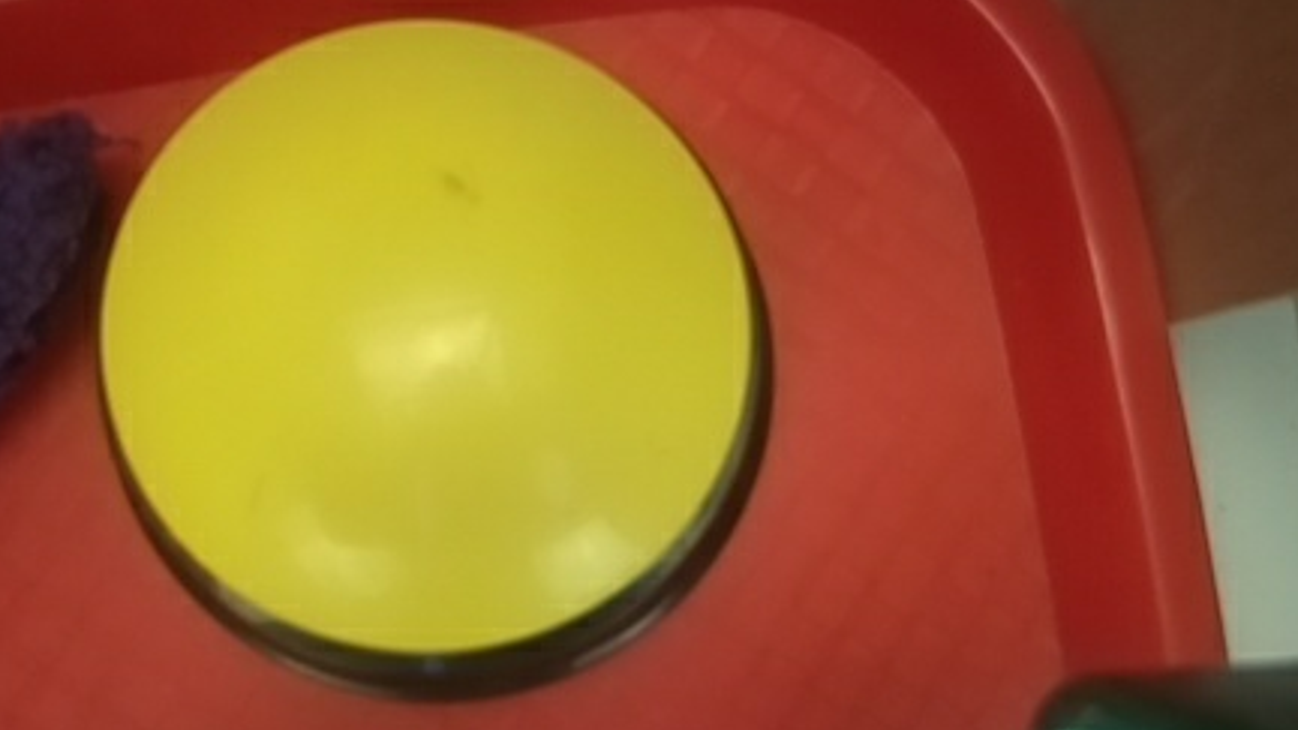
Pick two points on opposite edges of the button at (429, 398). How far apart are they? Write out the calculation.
Actual span: about 6.8 cm
Opposite edges: (429, 22), (429, 665)
Span in the image = 665 - 22 = 643 px
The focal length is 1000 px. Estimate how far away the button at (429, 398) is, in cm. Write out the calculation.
Depth = focal length * actual span / span in the image = 1000 * 6.8 / 643 = 10.6 cm
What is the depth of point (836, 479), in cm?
14.3
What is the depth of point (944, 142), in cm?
14.3
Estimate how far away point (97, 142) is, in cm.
12.0
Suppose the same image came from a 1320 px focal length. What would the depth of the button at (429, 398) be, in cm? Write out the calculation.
Depth = focal length * actual span / span in the image = 1320 * 6.8 / 643 = 14.0 cm
